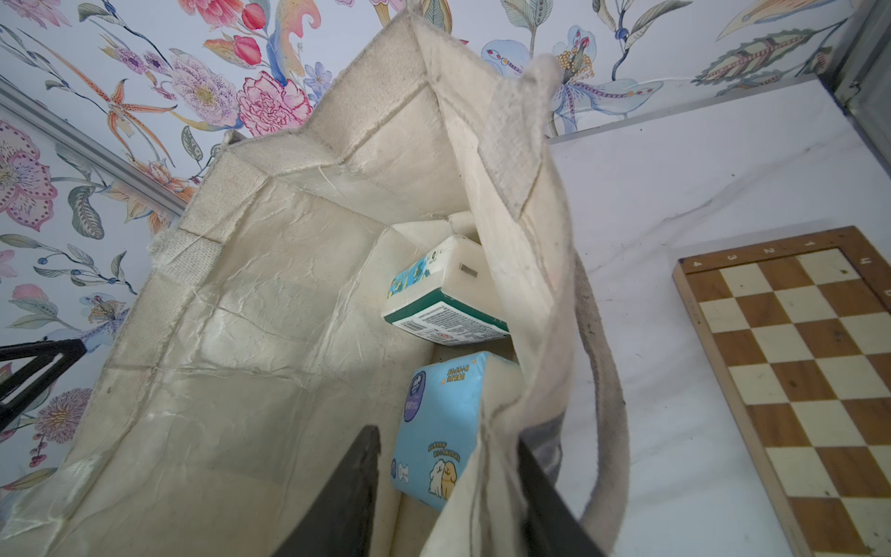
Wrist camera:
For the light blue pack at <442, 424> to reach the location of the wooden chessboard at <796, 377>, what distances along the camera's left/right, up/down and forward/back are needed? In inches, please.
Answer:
right: 10.1, then up: 1.4, then back: 0.2
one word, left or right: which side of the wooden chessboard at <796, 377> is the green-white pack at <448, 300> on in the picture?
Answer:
left
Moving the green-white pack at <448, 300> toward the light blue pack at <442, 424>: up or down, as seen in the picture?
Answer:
down
